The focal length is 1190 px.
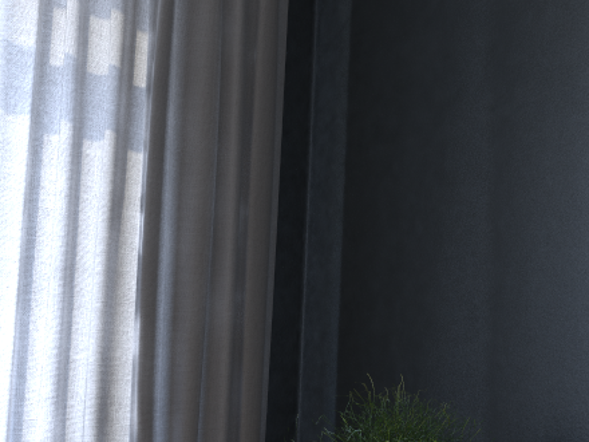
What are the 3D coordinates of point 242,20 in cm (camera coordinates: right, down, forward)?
(-15, -60, 368)

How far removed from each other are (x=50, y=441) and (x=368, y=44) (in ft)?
5.34

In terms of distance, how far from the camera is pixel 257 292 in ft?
11.8

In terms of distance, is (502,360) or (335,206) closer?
(502,360)

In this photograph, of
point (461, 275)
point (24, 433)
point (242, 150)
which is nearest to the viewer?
point (24, 433)

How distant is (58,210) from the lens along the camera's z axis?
329 centimetres

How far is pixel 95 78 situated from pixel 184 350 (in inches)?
31.5

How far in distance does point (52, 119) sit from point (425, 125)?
3.60 feet

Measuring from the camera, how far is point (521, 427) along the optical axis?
3.11 metres

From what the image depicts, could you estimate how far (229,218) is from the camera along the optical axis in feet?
11.7

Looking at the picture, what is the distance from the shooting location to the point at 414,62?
3698mm

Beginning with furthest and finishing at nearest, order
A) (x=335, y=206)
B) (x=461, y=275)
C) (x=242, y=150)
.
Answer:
1. (x=335, y=206)
2. (x=242, y=150)
3. (x=461, y=275)

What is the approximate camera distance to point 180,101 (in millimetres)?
3576

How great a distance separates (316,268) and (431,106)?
2.28 ft

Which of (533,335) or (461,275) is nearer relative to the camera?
(533,335)

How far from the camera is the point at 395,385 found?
3535 mm

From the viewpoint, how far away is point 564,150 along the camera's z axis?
124 inches

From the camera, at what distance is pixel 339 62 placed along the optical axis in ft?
13.2

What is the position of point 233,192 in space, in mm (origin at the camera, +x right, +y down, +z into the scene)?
(-179, -84, 3571)

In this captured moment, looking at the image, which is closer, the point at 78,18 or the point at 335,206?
the point at 78,18

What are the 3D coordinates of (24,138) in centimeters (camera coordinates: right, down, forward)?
(-72, -22, 325)

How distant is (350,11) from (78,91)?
1073 mm

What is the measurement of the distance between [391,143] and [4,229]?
1.22m
